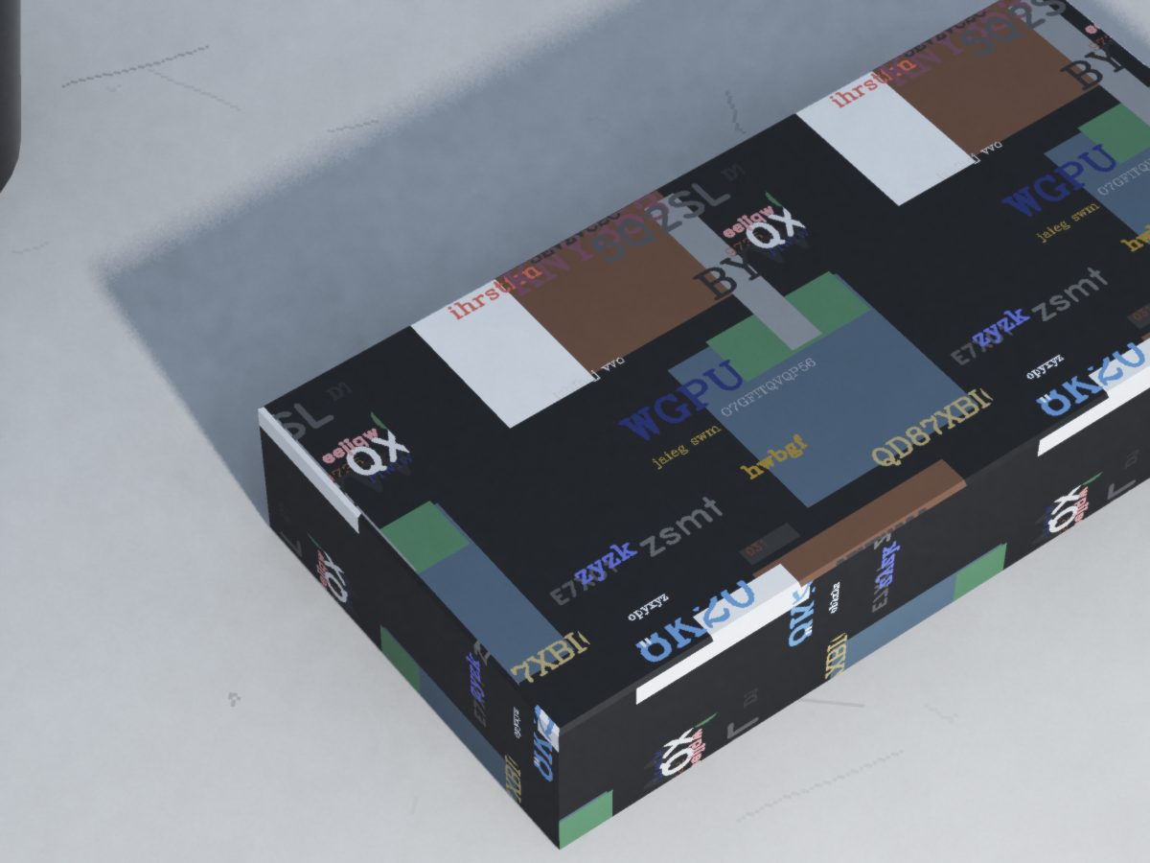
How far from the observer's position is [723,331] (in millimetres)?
657

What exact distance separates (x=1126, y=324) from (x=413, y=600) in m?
0.14

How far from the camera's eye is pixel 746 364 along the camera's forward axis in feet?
2.14

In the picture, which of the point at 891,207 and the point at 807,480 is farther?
the point at 891,207

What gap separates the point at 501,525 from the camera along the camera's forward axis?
629 millimetres

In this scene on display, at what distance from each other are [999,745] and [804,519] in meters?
0.05

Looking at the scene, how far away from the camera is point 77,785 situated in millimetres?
636

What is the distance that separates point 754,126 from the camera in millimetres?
739

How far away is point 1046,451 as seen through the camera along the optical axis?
0.65 m

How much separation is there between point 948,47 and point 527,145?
0.09m

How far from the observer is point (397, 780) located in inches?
25.07

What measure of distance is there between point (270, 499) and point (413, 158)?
3.87 inches

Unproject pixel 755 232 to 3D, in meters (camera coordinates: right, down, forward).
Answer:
(0.033, -0.036, 0.672)

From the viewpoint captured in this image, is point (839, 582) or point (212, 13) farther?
point (212, 13)

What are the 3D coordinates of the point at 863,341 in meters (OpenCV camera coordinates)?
(0.051, -0.016, 0.655)

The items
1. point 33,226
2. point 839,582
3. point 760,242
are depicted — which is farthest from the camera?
point 33,226

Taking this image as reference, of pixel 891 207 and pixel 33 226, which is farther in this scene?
pixel 33 226

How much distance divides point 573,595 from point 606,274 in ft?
0.24

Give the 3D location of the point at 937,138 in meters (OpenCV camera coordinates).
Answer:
(0.068, -0.054, 0.688)

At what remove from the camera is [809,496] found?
0.63 m

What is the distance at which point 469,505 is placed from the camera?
63.1 cm

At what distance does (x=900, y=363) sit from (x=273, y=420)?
0.11 meters

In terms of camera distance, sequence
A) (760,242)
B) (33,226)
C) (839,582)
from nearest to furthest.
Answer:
(839,582) < (760,242) < (33,226)
